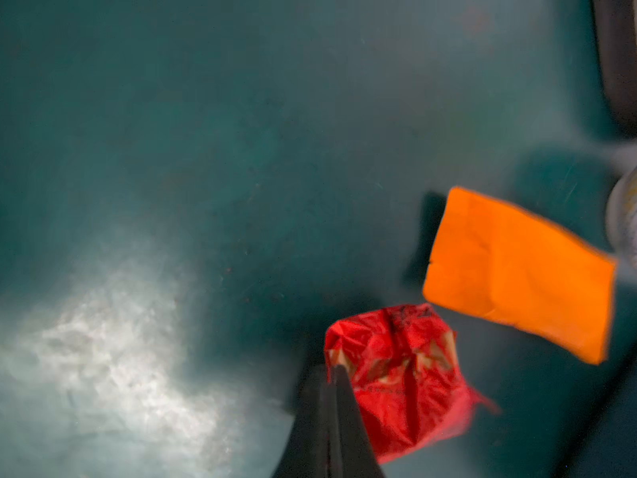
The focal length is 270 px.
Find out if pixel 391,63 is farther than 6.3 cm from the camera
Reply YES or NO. YES
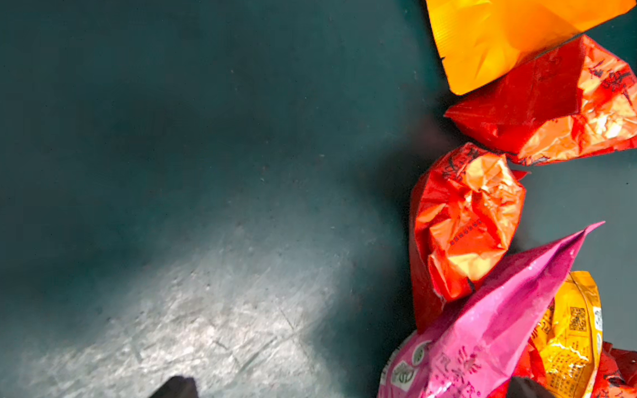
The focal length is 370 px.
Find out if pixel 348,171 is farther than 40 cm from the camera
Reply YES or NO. NO
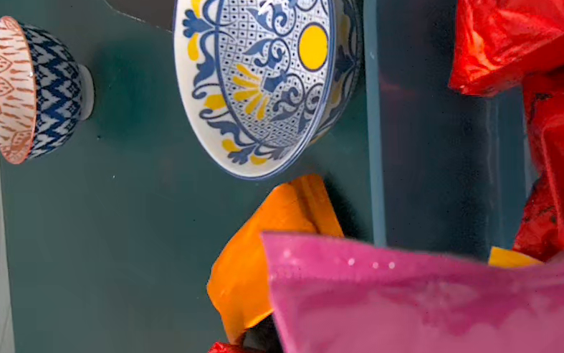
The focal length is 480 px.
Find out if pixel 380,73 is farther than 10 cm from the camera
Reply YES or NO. YES
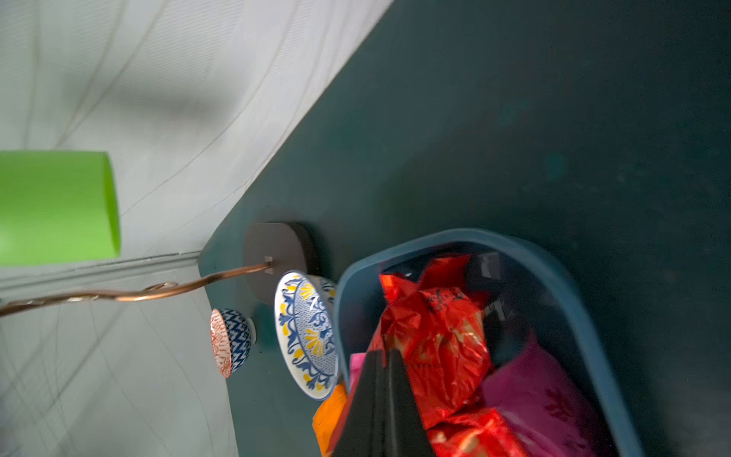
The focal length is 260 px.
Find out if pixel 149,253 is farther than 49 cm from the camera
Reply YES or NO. YES
